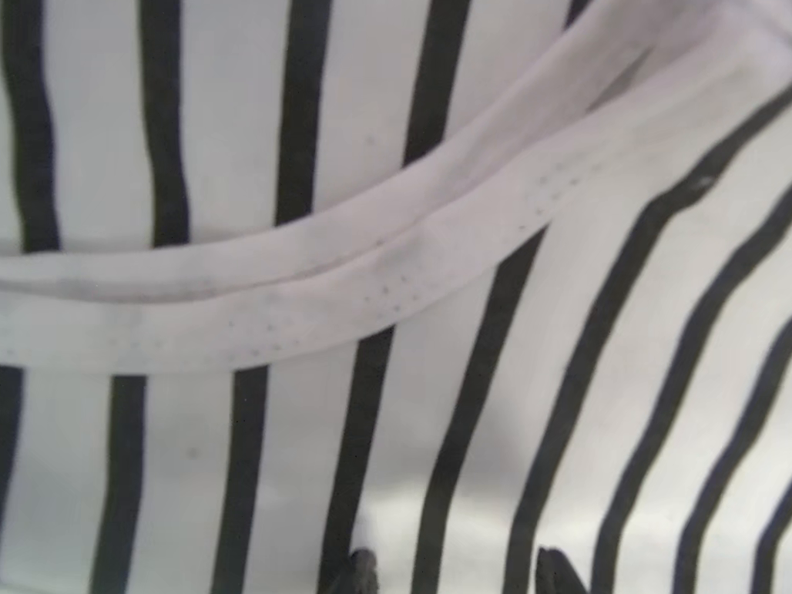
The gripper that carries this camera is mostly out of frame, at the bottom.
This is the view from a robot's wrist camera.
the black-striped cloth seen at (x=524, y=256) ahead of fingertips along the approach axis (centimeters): 2.0
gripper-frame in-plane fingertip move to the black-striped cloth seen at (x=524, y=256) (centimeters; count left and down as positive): [-1.1, -5.2]
